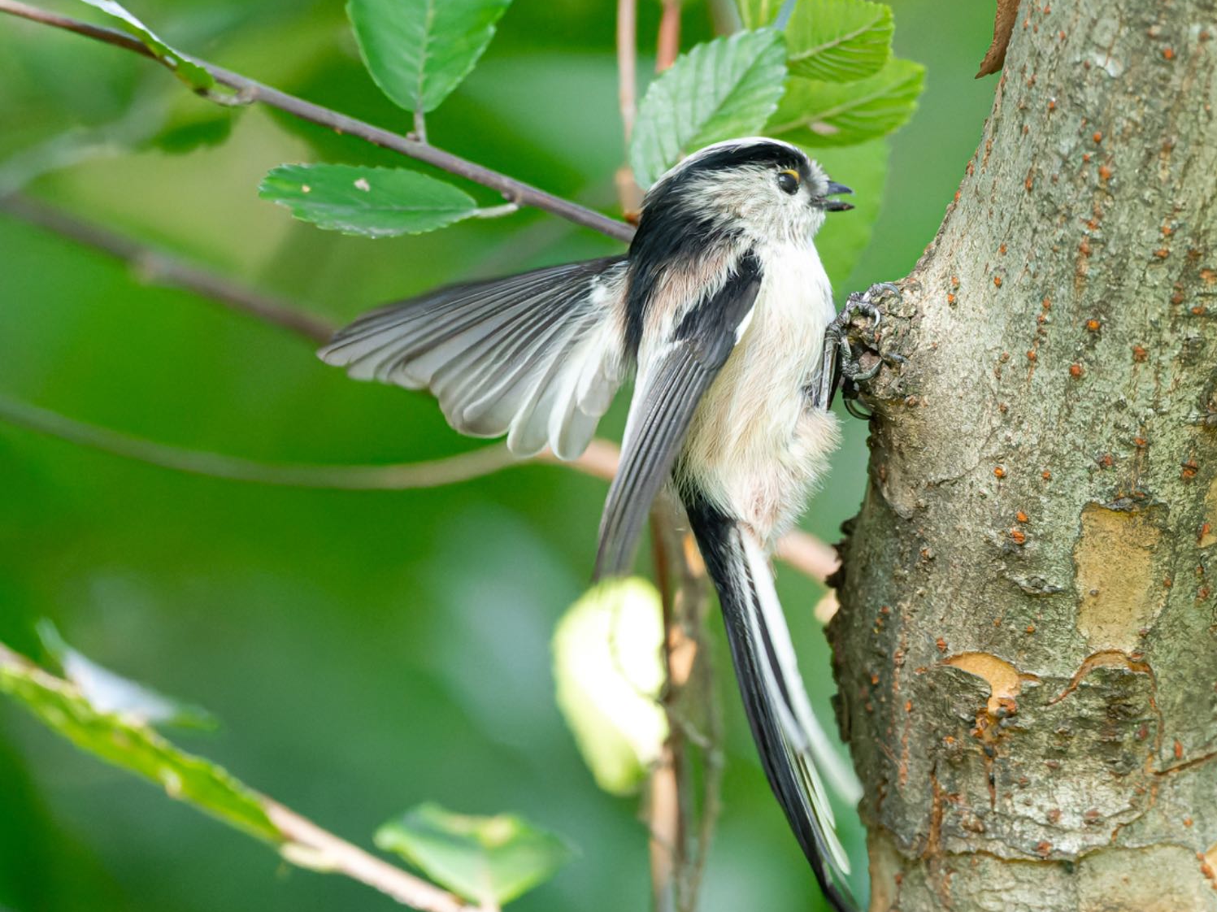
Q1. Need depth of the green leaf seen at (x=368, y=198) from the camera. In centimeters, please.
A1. About 26.2 cm

